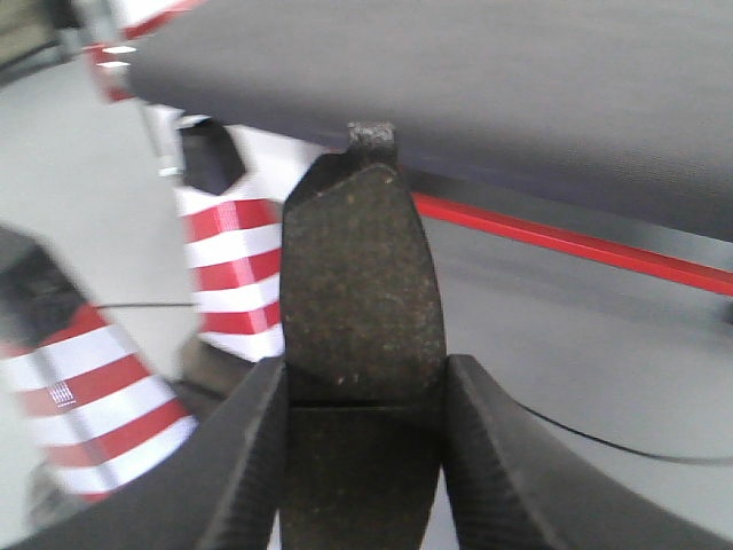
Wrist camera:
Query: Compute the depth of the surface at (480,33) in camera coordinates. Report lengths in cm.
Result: 76.1 centimeters
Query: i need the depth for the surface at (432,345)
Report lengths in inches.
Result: 4.6 inches
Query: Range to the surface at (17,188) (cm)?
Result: 197.9 centimeters
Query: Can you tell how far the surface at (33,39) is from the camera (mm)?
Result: 2560 millimeters
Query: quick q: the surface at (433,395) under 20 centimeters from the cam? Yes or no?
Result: yes
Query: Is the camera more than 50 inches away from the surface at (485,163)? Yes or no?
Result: no
